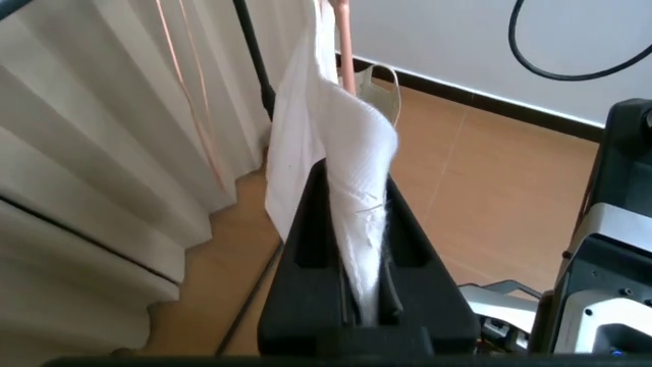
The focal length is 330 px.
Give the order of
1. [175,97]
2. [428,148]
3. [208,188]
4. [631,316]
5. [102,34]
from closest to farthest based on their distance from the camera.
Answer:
1. [631,316]
2. [102,34]
3. [175,97]
4. [208,188]
5. [428,148]

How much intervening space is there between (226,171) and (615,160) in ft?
3.991

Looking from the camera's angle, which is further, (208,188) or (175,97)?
(208,188)

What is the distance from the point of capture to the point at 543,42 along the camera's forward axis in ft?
4.210

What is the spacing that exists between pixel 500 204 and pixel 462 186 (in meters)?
0.173

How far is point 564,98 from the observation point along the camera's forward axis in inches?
56.10

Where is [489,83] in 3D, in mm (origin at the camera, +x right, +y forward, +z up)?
(793, 1567, 477)

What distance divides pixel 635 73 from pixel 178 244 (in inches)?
71.71

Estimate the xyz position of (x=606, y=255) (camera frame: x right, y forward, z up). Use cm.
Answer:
(37.9, 43.7, -9.6)

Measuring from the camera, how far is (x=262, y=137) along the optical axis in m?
1.499

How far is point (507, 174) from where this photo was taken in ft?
4.842

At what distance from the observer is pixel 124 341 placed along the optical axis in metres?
1.142

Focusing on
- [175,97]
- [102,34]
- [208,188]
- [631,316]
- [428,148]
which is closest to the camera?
[631,316]

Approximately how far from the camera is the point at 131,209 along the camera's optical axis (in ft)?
3.260

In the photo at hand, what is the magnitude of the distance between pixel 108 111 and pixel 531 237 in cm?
150.1

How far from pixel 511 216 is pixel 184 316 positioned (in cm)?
137.6

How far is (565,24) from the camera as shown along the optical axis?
1191 mm

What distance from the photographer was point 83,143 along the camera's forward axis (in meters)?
0.771

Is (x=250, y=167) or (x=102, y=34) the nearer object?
(x=102, y=34)

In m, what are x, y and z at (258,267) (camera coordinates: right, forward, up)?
(-0.261, 1.346, -0.341)

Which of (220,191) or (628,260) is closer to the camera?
(628,260)

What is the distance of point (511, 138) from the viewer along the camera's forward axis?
1.571 m

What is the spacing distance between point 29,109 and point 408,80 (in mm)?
1609
